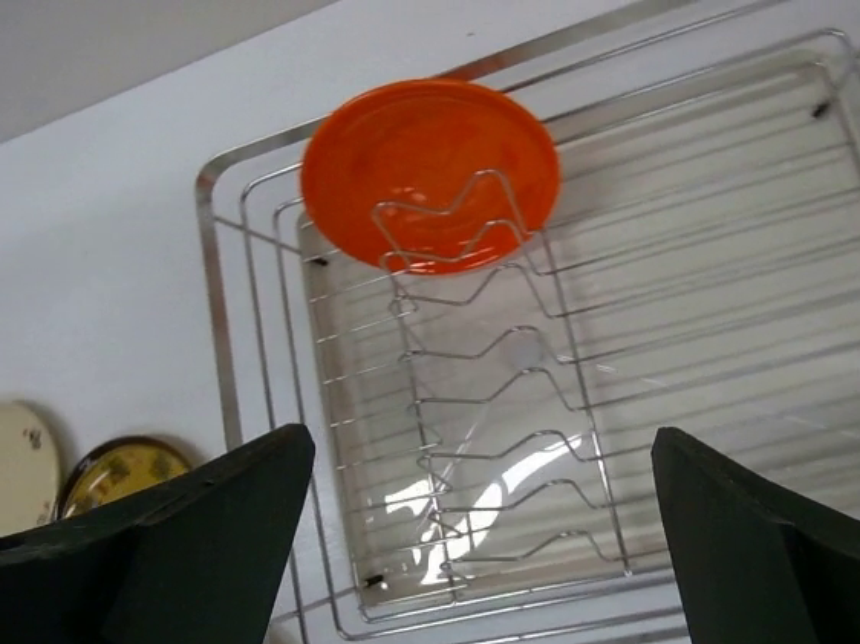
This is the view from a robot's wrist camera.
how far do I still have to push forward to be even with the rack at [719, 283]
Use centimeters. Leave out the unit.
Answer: 20.9
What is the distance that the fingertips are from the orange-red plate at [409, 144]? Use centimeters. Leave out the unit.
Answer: 23.1
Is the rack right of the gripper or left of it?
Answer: right
